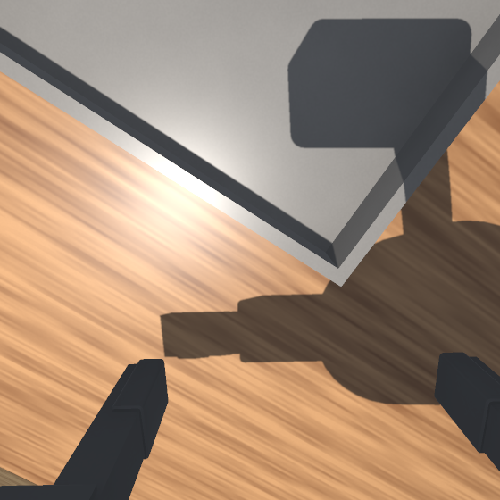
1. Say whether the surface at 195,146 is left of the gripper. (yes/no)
Yes
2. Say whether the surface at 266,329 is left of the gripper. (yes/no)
Yes
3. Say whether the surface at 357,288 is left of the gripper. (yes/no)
No
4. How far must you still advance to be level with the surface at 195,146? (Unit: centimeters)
Something like 2.2 centimeters.
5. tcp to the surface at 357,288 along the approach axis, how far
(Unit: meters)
0.025 meters from the fingertips.
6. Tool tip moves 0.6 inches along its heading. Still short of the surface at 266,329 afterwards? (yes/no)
Yes
